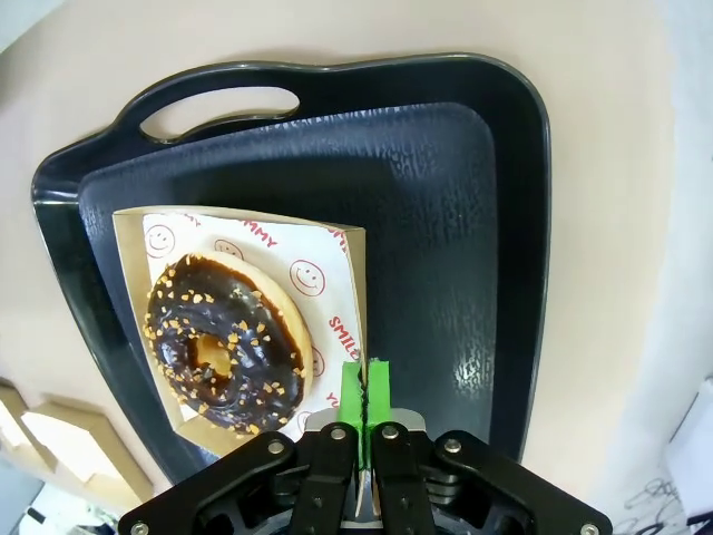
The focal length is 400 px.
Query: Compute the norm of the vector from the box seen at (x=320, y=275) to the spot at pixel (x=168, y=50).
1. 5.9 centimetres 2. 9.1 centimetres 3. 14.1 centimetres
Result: 3. 14.1 centimetres
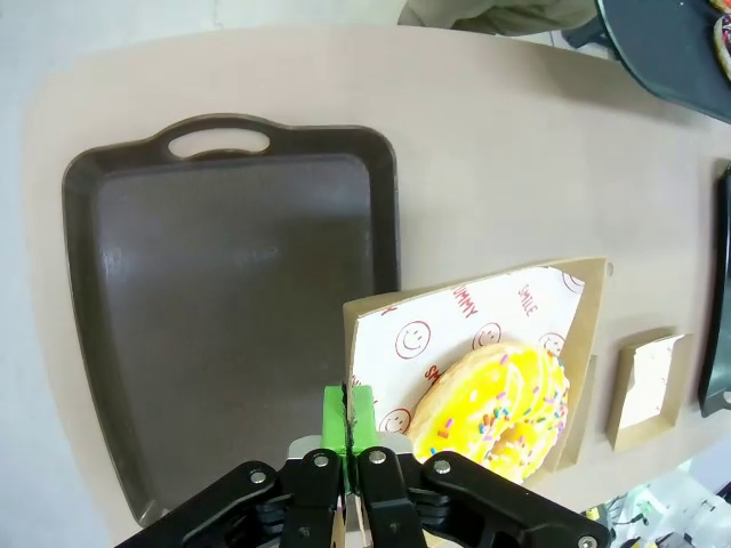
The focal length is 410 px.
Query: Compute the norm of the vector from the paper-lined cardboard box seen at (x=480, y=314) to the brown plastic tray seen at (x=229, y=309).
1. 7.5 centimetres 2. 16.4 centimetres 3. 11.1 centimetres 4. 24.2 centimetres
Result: 4. 24.2 centimetres
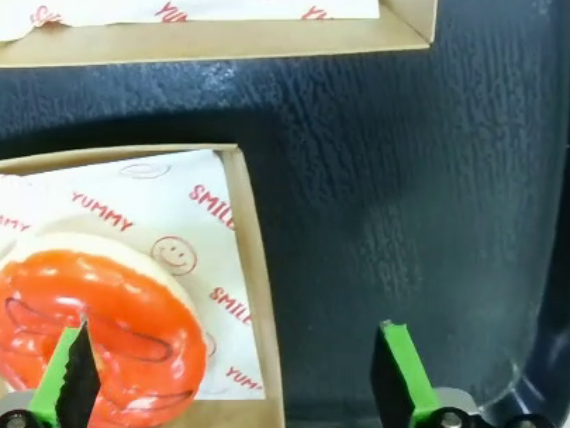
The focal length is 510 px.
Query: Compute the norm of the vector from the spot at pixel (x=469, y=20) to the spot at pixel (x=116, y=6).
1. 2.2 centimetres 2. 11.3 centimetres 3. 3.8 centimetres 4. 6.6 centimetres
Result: 2. 11.3 centimetres
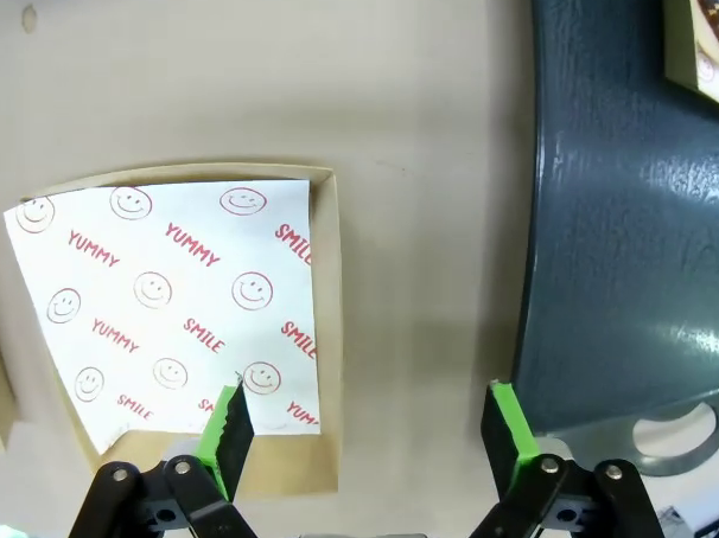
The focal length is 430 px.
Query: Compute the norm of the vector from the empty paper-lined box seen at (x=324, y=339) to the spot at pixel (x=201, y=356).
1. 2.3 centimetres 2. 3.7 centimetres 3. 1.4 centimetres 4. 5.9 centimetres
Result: 4. 5.9 centimetres
